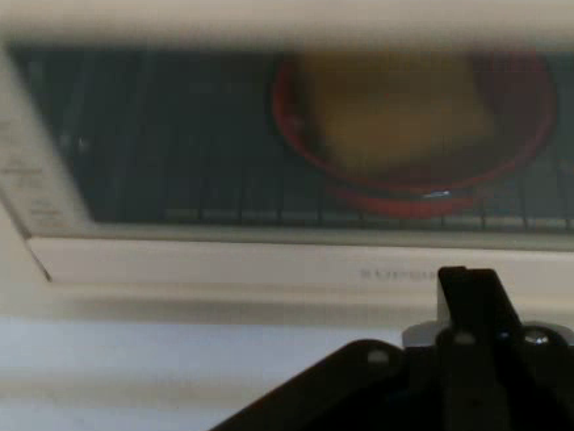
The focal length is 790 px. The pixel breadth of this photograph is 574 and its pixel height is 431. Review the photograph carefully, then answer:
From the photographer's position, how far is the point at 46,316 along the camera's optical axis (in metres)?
0.48

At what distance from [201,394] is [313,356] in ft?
0.21

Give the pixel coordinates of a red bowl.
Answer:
(526, 145)

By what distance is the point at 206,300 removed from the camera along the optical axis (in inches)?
18.48

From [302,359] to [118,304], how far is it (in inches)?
4.57

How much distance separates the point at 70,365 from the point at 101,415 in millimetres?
37

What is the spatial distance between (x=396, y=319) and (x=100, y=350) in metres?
0.17

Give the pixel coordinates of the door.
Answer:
(364, 255)

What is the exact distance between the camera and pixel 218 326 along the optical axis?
0.47 meters

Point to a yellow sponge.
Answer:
(397,112)

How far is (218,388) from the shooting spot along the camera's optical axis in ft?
1.48

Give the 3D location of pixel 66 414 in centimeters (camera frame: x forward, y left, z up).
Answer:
(44.9, 12.0, -10.8)

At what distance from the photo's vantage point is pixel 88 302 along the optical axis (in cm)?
48.5

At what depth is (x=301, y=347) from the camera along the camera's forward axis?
46.0 cm

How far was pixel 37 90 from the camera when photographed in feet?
1.15

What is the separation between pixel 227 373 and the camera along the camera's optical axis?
1.494ft

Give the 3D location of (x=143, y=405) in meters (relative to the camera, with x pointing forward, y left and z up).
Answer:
(0.449, 0.078, -0.104)
